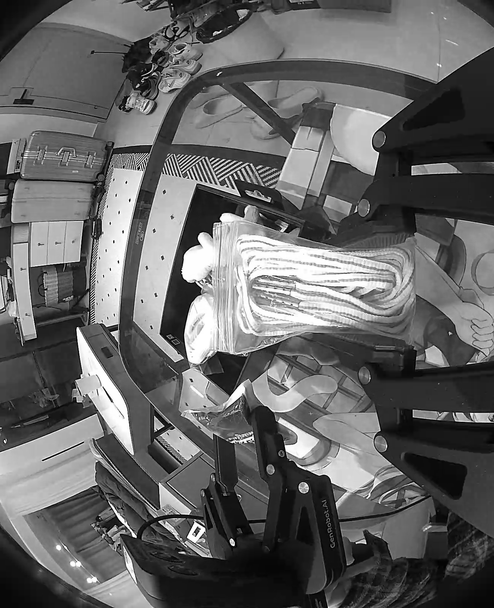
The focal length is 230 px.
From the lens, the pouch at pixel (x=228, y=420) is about 14.9 cm away.
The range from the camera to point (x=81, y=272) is 151.4 cm.
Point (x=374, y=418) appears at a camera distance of 20.7 cm.
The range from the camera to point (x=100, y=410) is 101.3 cm.
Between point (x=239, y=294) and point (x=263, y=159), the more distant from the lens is point (x=263, y=159).
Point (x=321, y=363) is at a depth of 23.2 cm.
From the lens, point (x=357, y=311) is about 9.8 cm away.
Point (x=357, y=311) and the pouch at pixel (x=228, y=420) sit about 11.9 cm from each other.
